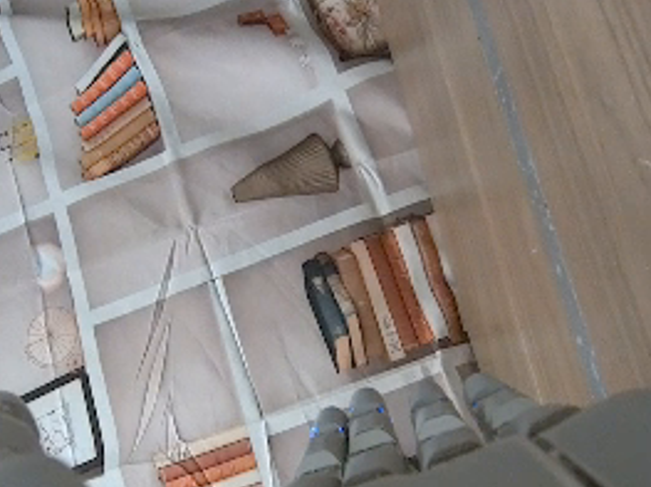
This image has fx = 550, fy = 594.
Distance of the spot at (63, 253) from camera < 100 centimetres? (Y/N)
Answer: Y
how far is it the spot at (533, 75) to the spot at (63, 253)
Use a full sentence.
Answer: The vector from the spot at (533, 75) to the spot at (63, 253) has a length of 533 millimetres.
